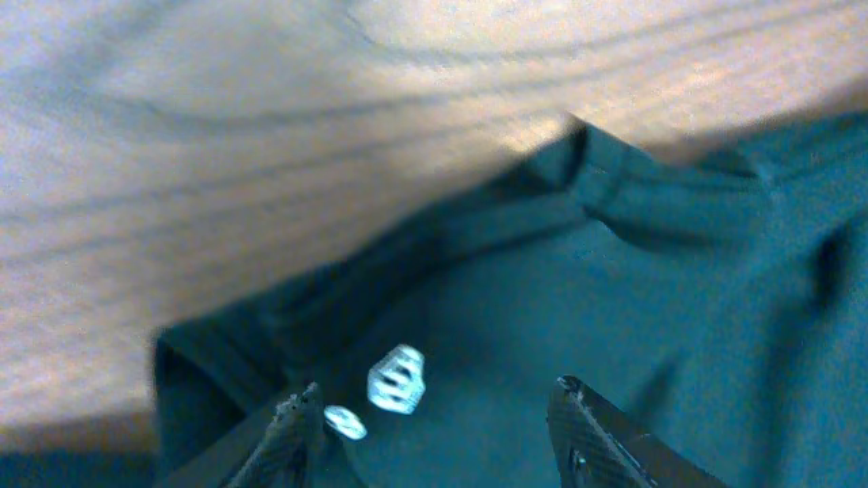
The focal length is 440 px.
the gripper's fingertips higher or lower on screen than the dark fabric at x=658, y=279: Lower.
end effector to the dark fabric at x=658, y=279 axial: 5.8 centimeters.
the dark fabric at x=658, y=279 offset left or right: 7.6 centimeters right.
